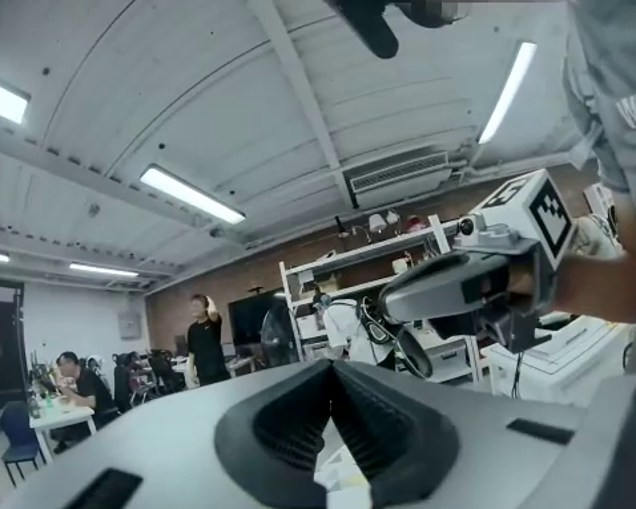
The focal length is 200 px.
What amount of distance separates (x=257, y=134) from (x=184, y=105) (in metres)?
0.70

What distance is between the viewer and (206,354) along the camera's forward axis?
196.1 cm

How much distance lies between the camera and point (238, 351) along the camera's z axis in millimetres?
2998

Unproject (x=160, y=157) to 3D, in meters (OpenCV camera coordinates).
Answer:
(-1.474, -0.920, 1.533)

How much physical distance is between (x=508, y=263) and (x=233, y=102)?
193.2 cm

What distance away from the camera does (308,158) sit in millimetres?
2234

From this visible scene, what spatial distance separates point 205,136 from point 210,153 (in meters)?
0.21

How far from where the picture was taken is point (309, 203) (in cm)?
309.1

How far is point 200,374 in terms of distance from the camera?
191.3 cm

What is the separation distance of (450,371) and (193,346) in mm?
2960

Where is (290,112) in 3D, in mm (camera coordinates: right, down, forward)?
(-252, -1276, 1602)

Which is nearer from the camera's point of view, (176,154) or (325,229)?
(176,154)

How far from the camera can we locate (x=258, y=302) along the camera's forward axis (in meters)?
2.95

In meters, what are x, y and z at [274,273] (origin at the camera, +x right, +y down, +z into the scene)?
(-0.743, 0.317, 3.407)

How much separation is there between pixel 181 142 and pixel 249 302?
2.32 meters

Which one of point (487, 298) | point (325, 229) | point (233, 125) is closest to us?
point (487, 298)

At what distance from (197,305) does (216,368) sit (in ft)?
2.46

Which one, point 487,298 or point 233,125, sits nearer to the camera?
point 487,298

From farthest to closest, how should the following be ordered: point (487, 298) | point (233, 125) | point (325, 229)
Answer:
point (325, 229) > point (233, 125) > point (487, 298)

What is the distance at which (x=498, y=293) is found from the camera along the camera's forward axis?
126 mm

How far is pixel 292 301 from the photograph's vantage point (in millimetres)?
2594

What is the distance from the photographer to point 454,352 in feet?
5.94
